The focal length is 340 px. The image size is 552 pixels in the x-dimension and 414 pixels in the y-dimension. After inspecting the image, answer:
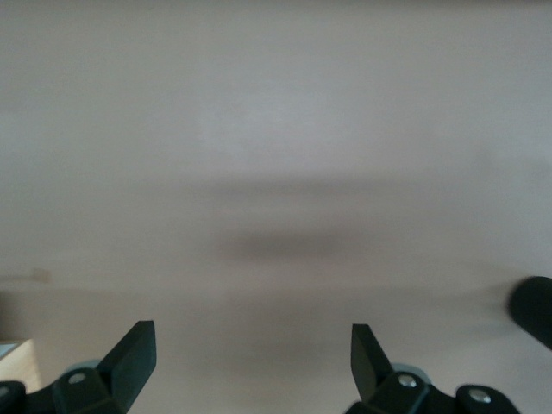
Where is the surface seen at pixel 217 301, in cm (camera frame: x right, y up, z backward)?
(-10.0, -15.3, -55.1)

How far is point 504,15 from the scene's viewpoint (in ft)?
1.56

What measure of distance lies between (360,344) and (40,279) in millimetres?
592

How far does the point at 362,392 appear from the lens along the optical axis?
0.13 m

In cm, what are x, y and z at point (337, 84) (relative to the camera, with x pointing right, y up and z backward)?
(8.8, 18.2, -49.1)

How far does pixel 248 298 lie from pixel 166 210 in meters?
0.20

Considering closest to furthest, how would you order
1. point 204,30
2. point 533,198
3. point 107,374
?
point 107,374
point 204,30
point 533,198

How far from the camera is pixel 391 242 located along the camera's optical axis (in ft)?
1.76

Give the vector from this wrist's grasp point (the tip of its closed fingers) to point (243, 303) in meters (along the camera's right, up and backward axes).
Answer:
(-0.046, -0.097, -0.388)

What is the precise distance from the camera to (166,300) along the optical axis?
1.804 feet

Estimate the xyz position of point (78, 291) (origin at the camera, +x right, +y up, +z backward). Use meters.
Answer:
(-0.330, -0.138, -0.546)

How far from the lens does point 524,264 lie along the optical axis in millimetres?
544

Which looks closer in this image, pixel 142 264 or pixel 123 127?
pixel 123 127

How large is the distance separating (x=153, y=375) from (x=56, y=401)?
1.818 feet

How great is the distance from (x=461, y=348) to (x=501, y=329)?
0.240ft

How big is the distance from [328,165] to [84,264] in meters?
0.42

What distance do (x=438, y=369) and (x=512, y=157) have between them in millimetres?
376

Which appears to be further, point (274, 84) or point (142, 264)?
point (142, 264)

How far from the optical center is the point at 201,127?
0.50 m

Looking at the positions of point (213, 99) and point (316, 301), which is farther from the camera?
point (316, 301)

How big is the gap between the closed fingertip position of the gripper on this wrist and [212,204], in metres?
0.38

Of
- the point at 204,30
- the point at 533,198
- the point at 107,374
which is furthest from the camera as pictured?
the point at 533,198

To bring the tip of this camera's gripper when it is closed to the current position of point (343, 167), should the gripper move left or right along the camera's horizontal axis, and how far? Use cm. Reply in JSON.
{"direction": "right", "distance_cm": 11.1}

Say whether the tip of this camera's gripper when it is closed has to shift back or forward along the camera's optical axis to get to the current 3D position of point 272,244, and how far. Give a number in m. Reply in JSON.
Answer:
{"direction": "forward", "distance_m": 0.370}

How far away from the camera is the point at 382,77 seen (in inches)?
19.27

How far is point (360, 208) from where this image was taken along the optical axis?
0.53 m

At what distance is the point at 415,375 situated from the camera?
0.11 m
